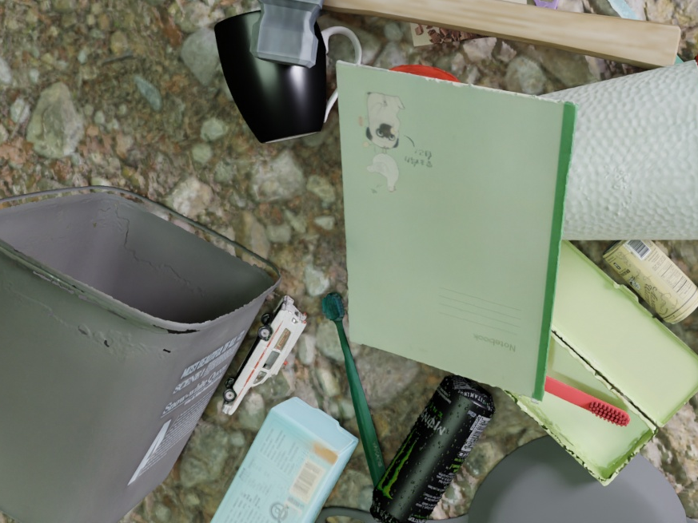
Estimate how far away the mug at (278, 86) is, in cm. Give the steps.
Edge pixels: (218, 57), (362, 57)
Real span ≈ 12.2 cm
Span in pixels = 362 - 218 = 144 px
Focal length ≈ 730 px
Distance = focal length * real span / span in pixels = 730 * 12.2 / 144 = 61.8 cm
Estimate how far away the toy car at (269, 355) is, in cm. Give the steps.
Edge pixels: (293, 300), (227, 415)
Real span ≈ 12.0 cm
Span in pixels = sqrt((293 - 227)^2 + (415 - 300)^2) = 133 px
Distance = focal length * real span / span in pixels = 730 * 12.0 / 133 = 65.9 cm
